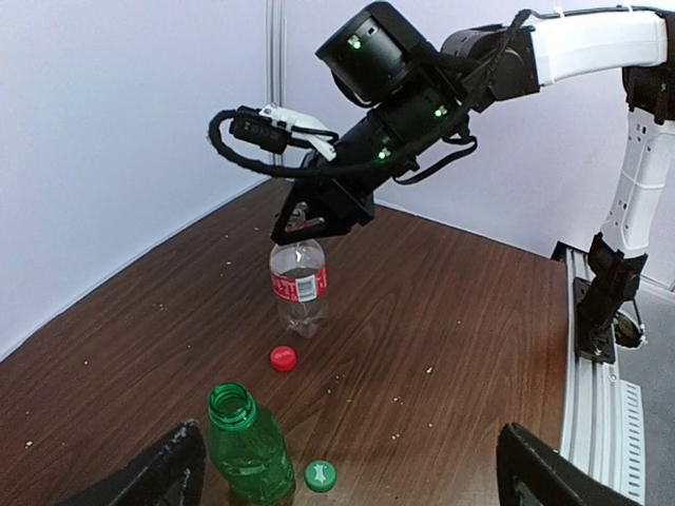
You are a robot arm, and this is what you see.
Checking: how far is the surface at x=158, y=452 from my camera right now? ~7.1 cm.
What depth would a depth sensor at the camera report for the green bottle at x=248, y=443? ~20.6 cm.
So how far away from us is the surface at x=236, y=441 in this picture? ~20.2 cm.
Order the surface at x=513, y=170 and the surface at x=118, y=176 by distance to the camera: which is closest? The surface at x=118, y=176.
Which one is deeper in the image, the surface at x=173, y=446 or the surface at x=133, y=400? The surface at x=133, y=400.
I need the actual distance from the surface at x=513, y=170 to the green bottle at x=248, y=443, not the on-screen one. ~66.3 cm.
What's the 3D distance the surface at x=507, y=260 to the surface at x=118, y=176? ~71.1 cm.
